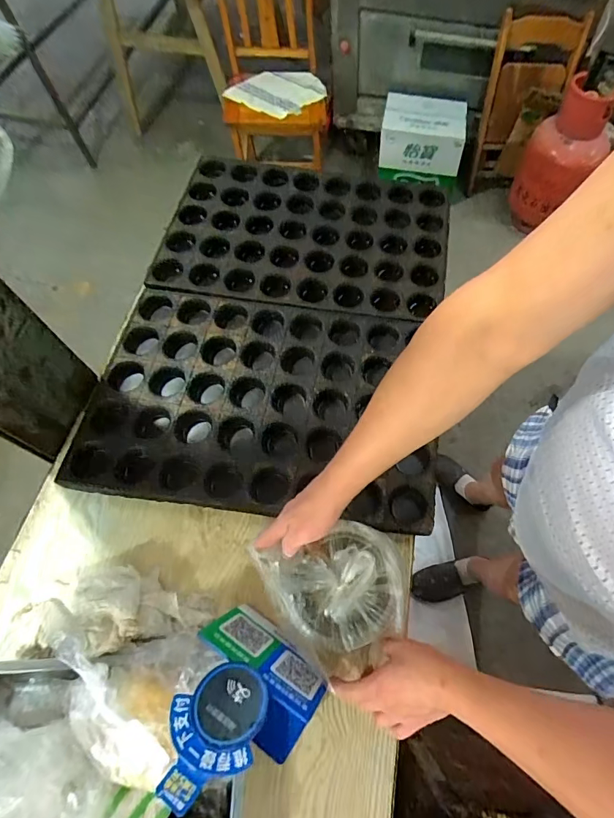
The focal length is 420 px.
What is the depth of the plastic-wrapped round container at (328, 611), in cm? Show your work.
Opposite edges: (320, 539), (373, 669)
True span ≈ 19.2 cm
Span in pixels = √((373 − 320)² + (669 − 539)²) = 140 px
Distance = focal length × true span ÷ span in pixels = 420 × 19.2 ÷ 140 = 57.6 cm
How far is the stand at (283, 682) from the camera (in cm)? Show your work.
Opposite edges: (221, 615), (292, 750)
True span ≈ 17.7 cm
Span in pixels = √((292 − 221)² + (750 − 615)²) = 153 px
Distance = focal length × true span ÷ span in pixels = 420 × 17.7 ÷ 153 = 48.6 cm
